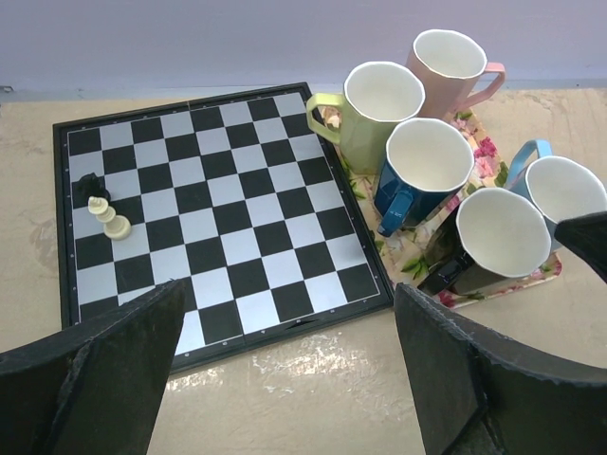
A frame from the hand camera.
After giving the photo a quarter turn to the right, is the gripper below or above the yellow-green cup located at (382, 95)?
above
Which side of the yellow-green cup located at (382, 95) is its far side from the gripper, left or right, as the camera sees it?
right
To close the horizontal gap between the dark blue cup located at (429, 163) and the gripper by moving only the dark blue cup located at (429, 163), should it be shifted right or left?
left
